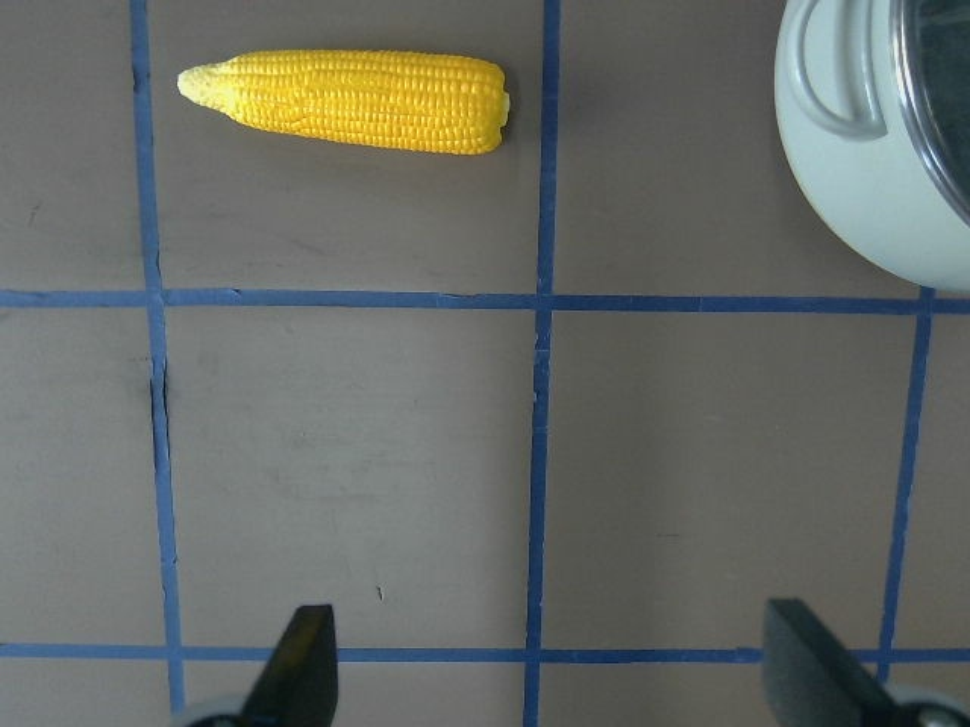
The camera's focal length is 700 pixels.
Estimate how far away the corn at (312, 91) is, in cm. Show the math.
True size ≈ 18.5 cm
Edge pixels: (177, 80), (510, 109)
Size in the image = √((510 − 177)² + (109 − 80)²) = 334 px
Depth = focal length × true size ÷ size in the image = 700 × 18.5 ÷ 334 = 38.8 cm
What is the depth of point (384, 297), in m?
0.432
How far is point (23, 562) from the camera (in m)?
0.456
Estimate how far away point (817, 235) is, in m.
0.429
